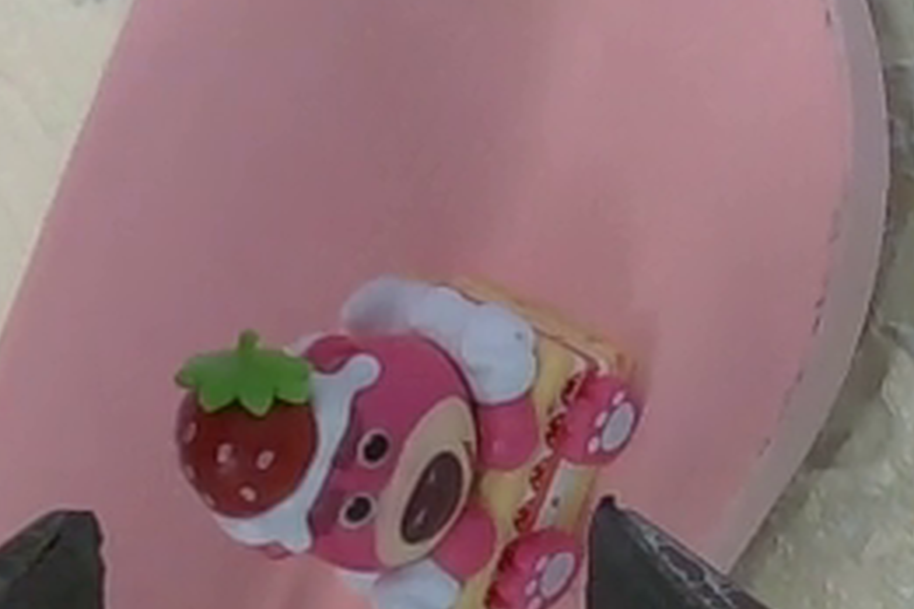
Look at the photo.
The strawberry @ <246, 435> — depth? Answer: ~7.4 inches
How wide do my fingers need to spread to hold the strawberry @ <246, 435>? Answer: ~0.7 inches
